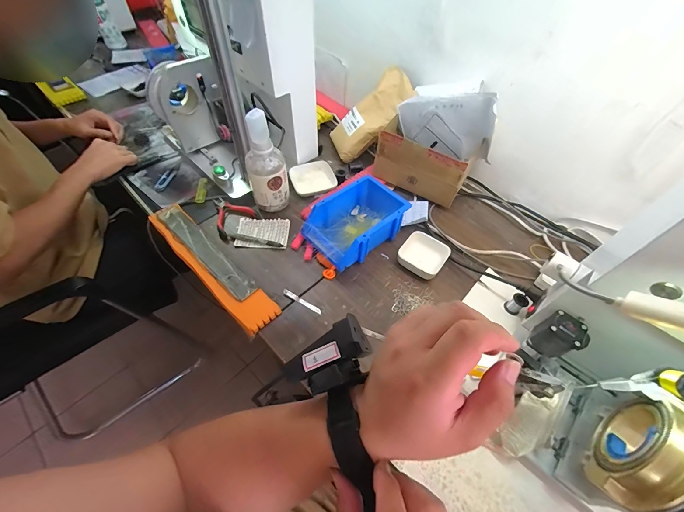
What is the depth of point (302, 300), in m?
0.54
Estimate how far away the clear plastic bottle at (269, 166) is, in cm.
60.1
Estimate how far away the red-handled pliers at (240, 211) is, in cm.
64.8
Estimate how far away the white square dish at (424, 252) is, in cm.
58.7
